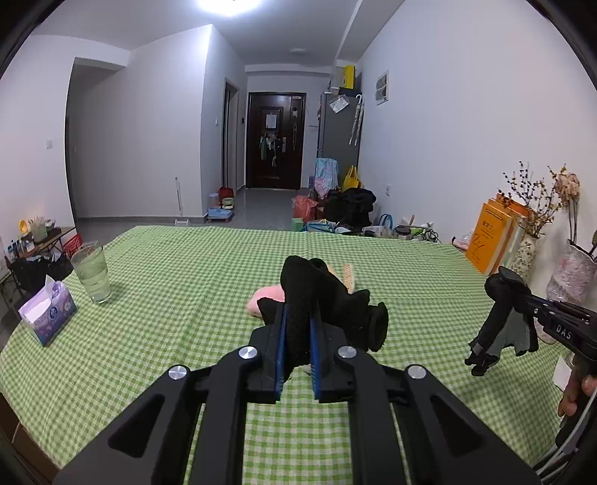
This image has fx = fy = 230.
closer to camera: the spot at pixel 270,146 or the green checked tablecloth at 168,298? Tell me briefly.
Going with the green checked tablecloth at 168,298.
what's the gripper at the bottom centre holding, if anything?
It's holding a black, soft fabric item between its jaws.
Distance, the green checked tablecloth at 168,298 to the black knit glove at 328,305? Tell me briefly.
~0.40 metres
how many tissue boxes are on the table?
Just one
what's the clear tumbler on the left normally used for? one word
Drinking
